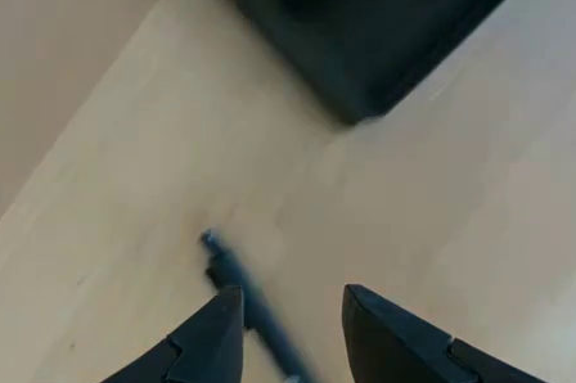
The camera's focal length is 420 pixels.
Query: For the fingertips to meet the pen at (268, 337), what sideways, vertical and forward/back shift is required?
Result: left: 0.1cm / down: 3.9cm / forward: 4.4cm
